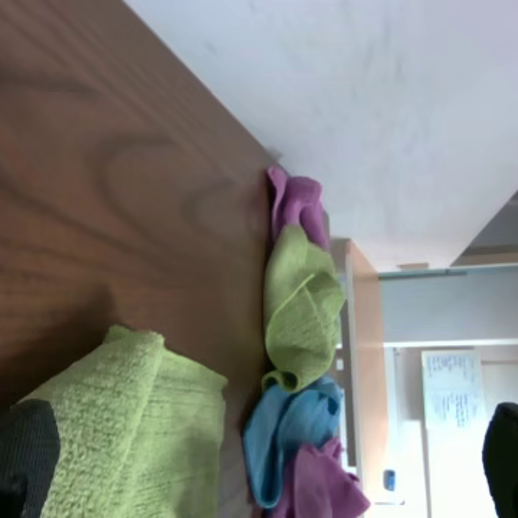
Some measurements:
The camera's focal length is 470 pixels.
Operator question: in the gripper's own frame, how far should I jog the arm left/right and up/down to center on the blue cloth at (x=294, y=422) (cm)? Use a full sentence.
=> The in-plane displacement from the gripper axis to the blue cloth at (x=294, y=422) amounts to 3.0 cm right and 30.6 cm down.
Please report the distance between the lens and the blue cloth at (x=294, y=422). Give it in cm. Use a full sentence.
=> In this image, the depth of the blue cloth at (x=294, y=422) is roughly 50.3 cm.
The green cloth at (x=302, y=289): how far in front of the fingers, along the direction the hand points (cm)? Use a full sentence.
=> The approach-axis offset between the TCP and the green cloth at (x=302, y=289) is 37.8 cm.
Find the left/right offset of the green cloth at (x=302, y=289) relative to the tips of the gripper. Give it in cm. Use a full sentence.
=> To line the gripper up with the green cloth at (x=302, y=289), it needs to move 4.0 cm right.
